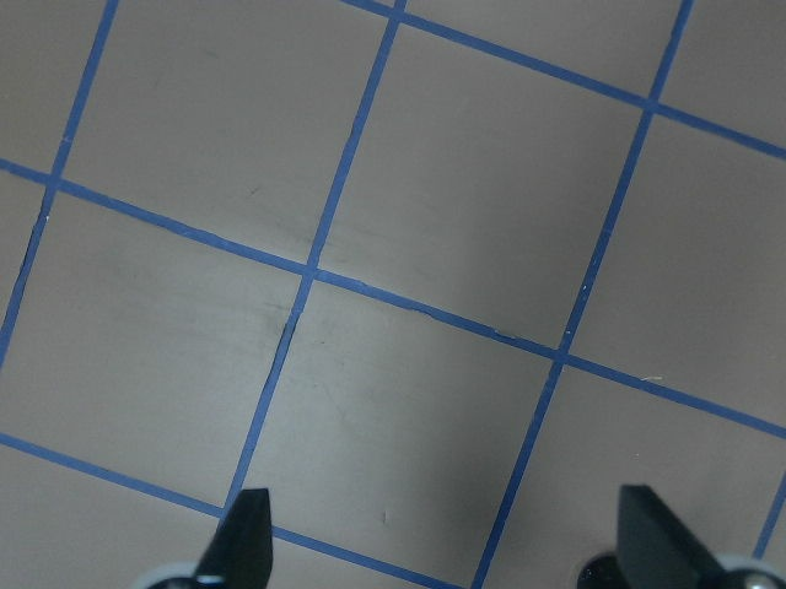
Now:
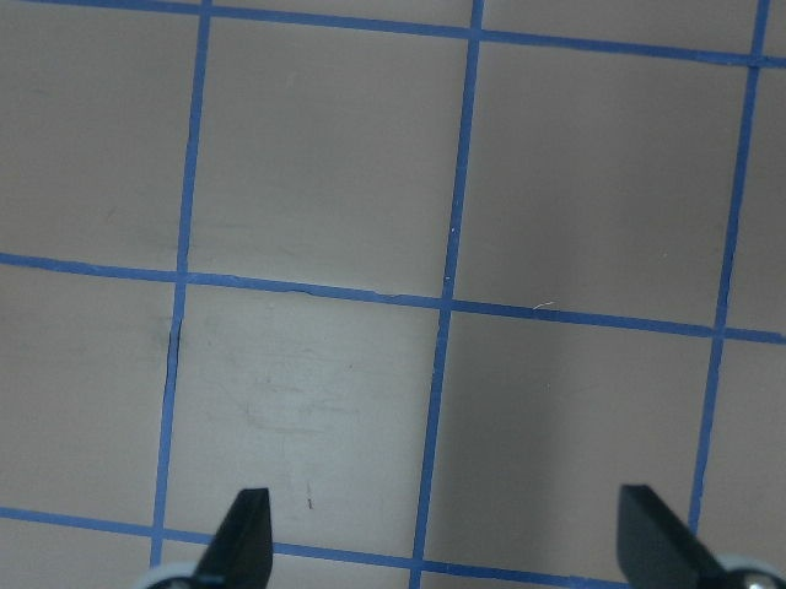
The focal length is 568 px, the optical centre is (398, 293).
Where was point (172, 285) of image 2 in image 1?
[299, 277]
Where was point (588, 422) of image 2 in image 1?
[665, 497]
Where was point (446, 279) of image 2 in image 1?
[566, 332]
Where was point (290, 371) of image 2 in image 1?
[395, 387]
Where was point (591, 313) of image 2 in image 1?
[693, 396]
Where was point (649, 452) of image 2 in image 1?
[713, 536]
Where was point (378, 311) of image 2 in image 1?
[494, 348]
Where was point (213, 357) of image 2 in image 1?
[322, 357]
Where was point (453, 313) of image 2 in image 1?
[565, 367]
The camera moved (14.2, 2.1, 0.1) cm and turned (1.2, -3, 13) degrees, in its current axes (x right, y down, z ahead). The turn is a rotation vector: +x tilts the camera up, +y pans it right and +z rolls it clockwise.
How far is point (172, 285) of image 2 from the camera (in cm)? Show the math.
Same point in image 1: (299, 277)
Lens distortion: small
Without the rotation = (299, 277) rotated by (-1.2, 3, -13) degrees = (329, 308)
Shift in x = 329 - 172 = 157 px
Pixels from centre = 329 - 398 = -69 px
Depth = (focal length × move right - pixels from centre × move ahead) / shift = (568 × 14.2 - (-69) × 0.1) / 157 = (8065.6 - (-6.9)) / 157 = 8072.5 / 157 = 51.4 cm
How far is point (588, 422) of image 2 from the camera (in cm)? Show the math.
Same point in image 1: (665, 497)
Lens distortion: small
Without the rotation = (665, 497) rotated by (-1.2, 3, -13) degrees = (746, 445)
Shift in x = 746 - 588 = 158 px
Pixels from centre = 746 - 398 = 348 px
Depth = (focal length × move right - pixels from centre × move ahead) / shift = (568 × 14.2 - 348 × 0.1) / 158 = (8065.6 - 34.8) / 158 = 8030.8 / 158 = 50.8 cm
